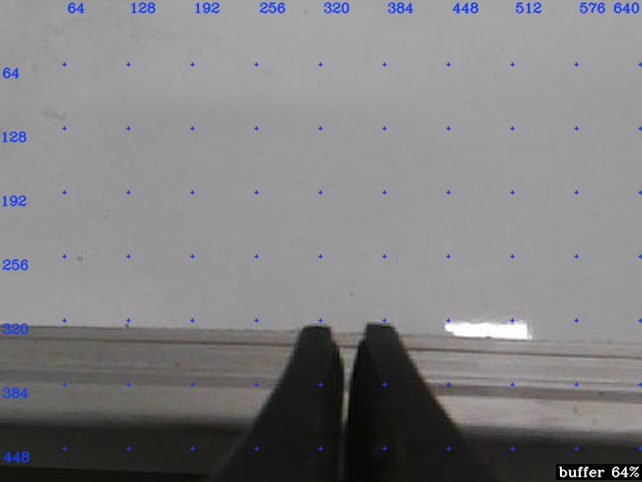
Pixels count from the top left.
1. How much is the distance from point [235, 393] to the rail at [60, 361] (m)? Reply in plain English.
Point [235, 393] and the rail at [60, 361] sit about 0.039 meters from each other.
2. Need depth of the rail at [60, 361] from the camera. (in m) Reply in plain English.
The depth of the rail at [60, 361] is 0.185 meters.
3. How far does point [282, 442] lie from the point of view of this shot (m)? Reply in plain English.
The distance between the camera and point [282, 442] comes out to 0.086 meters.
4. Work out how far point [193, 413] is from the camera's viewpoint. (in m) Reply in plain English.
The estimated depth of point [193, 413] from the camera is 0.176 meters.
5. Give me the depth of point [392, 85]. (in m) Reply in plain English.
From the viewpoint of this photo, point [392, 85] is 0.181 meters away.
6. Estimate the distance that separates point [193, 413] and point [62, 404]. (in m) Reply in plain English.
In the real scene, point [193, 413] and point [62, 404] are separated by 0.027 meters, point to point.
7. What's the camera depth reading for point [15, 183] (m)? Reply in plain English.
Point [15, 183] has a depth from the camera of 0.190 meters.
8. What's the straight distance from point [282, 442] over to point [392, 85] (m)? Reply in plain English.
Point [392, 85] lies at a distance from point [282, 442] of about 0.111 meters.
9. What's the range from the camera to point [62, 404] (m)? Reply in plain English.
The distance between the camera and point [62, 404] comes out to 0.179 meters.
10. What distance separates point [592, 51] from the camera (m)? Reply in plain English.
Measured from the camera, point [592, 51] is 0.176 meters away.
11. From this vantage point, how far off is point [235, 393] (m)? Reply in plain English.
In this image, the depth of point [235, 393] is roughly 0.180 meters.
